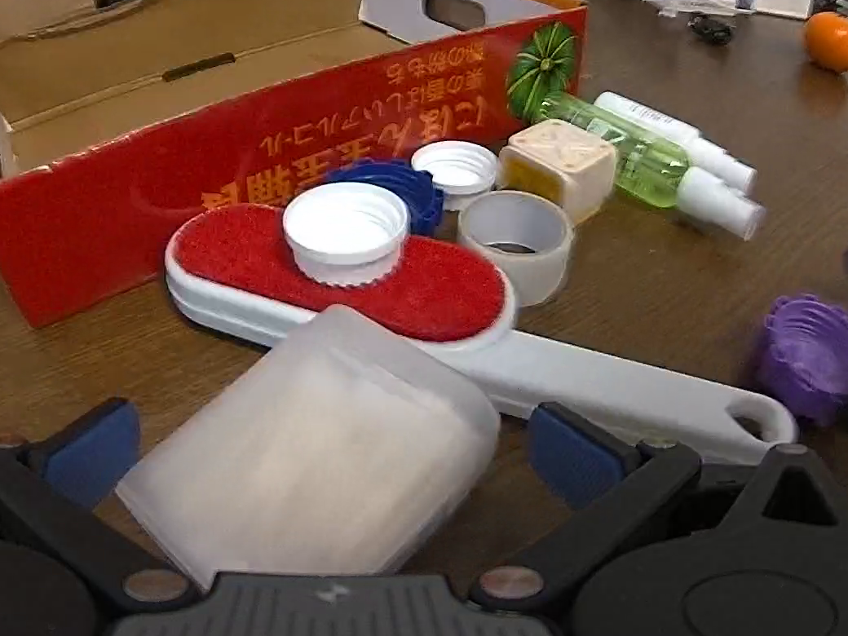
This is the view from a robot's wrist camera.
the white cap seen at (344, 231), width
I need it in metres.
0.039 metres
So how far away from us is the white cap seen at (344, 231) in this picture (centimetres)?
19.2 centimetres
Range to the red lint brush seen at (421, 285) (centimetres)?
19.5 centimetres
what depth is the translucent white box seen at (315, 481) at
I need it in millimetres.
133 millimetres
